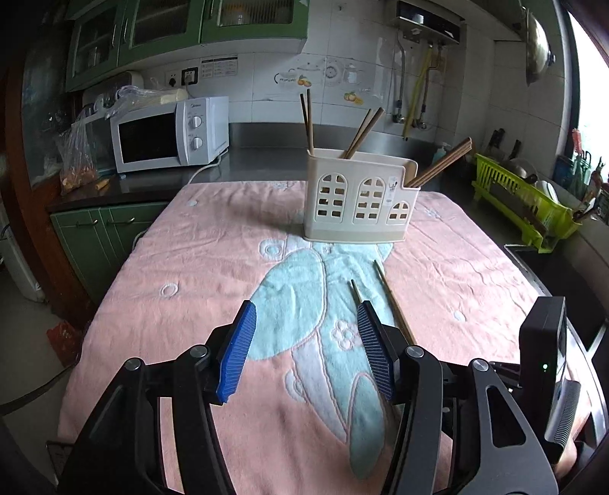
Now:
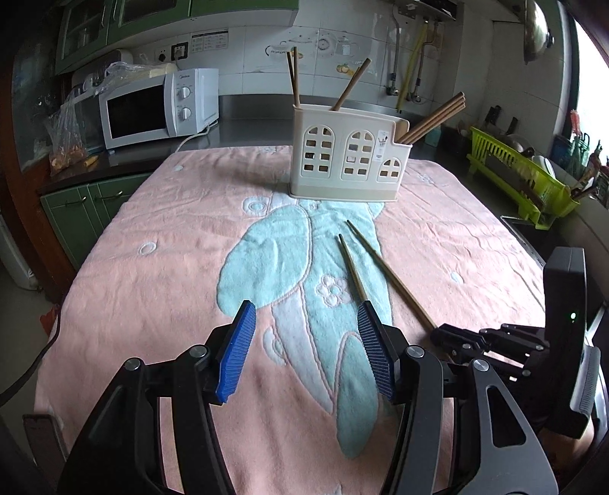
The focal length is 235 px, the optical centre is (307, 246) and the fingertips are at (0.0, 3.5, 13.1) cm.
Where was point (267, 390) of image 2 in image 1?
[289, 424]
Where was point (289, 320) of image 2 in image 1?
[307, 363]
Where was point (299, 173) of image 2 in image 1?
[313, 218]
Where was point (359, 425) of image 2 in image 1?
[368, 451]
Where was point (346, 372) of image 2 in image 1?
[358, 408]
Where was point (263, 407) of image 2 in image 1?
[286, 439]
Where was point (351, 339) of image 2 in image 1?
[362, 379]
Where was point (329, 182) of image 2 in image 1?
[341, 226]
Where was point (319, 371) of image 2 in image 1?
[334, 408]
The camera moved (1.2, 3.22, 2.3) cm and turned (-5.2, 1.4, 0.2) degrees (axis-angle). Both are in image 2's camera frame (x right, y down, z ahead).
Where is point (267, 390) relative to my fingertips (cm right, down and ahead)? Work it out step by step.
Match in image 1: (289, 424)
Lens distortion: too large to triangulate
Depth by eye ≈ 15.6 cm
Right of the camera ≈ -3.1 cm
Down from the camera ≈ 11.2 cm
From the fingertips = (right, down, depth) - fingertips = (-3.1, 11.2, 15.6) - (0.0, 3.5, 13.1) = (-3.1, 7.7, 2.5) cm
Between the fingers? no
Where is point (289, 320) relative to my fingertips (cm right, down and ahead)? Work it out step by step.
Match in image 1: (307, 363)
Lens distortion: too large to triangulate
Depth by eye ≈ 20.8 cm
Right of the camera ≈ -1.7 cm
Down from the camera ≈ 6.9 cm
From the fingertips = (right, down, depth) - fingertips = (-1.7, 6.9, 20.8) - (0.0, 3.5, 13.1) = (-1.7, 3.4, 7.7) cm
Between the fingers? no
